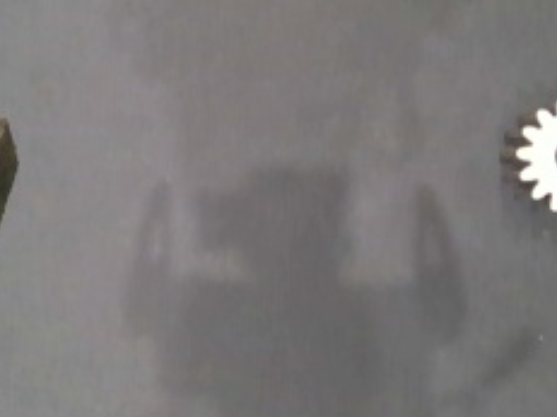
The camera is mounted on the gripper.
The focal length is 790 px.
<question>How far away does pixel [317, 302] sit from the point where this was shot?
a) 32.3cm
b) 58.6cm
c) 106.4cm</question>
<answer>a</answer>
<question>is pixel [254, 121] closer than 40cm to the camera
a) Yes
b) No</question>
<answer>a</answer>
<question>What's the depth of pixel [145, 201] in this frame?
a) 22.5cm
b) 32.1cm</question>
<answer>b</answer>
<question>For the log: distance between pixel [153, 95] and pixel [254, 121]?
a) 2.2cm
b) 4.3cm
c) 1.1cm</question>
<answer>b</answer>
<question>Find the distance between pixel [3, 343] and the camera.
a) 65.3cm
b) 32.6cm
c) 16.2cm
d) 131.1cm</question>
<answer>b</answer>
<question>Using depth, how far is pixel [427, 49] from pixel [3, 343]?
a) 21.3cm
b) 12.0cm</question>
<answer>a</answer>
